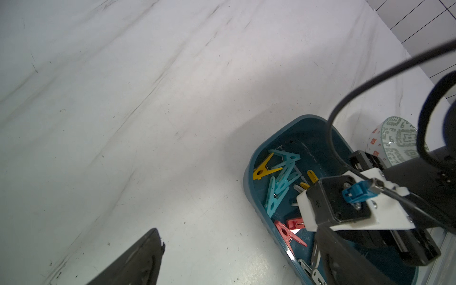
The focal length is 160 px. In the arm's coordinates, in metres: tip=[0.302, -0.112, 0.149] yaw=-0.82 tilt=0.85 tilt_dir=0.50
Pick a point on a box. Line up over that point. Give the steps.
Box: at (249, 177)
Going straight down, the gripper lands at: (206, 216)
Offset right in the picture: about 0.039 m
Offset up in the picture: about 0.042 m
Picture right, in the arm's axes = (cos(yaw), sin(yaw)) = (cos(-0.82), sin(-0.82)) = (0.682, -0.731)
Picture up, in the arm's axes = (-sin(yaw), cos(yaw)) = (0.731, 0.682)
Move = offset right * picture right + offset up * picture up = 0.039 * (0.682, -0.731) + 0.042 * (0.731, 0.682) = (0.057, 0.000) m
Goal = tip + move = (0.302, -0.112) + (0.057, 0.000) = (0.359, -0.112) m
Length of the move = sqrt(0.057^2 + 0.000^2) = 0.057 m
Lined up to begin with (within 0.02 m)? 0.057 >= 0.02, so no
